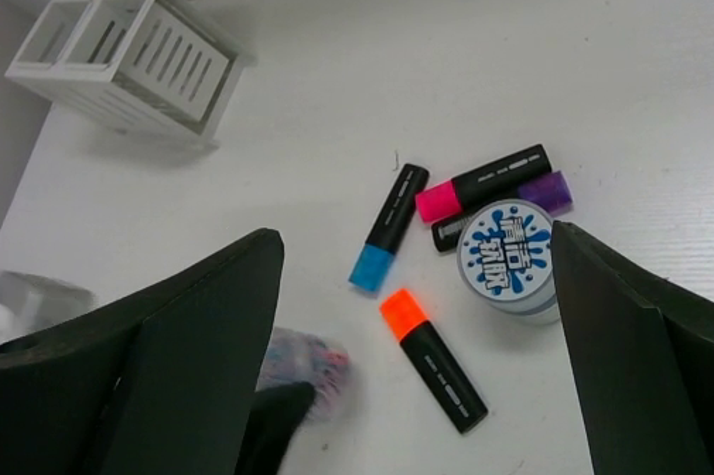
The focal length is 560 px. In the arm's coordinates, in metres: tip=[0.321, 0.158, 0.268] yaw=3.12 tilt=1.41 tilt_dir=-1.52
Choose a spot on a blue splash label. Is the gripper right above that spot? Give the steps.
Blue splash label: pixel (506, 242)
Spot straight below the gripper: (597, 374)
Gap right in the picture ~ -0.028 m
Gap up in the picture ~ 0.066 m
Picture right, in the arm's axes = (cos(yaw), sin(yaw)) = (cos(3.12), sin(3.12)) = (-1.000, 0.022)
Picture up, in the arm's axes = (-sin(yaw), cos(yaw)) = (-0.022, -1.000)
Move = gap right * picture right + gap up * picture up = -0.028 * (-1.000, 0.022) + 0.066 * (-0.022, -1.000) = (0.027, -0.067) m
New position = tip + move = (0.321, 0.158) + (0.027, -0.067) = (0.348, 0.091) m
Length of the move = sqrt(0.027**2 + (-0.067)**2) = 0.072 m
Lined up (within 0.02 m)? 0.072 >= 0.02, so no
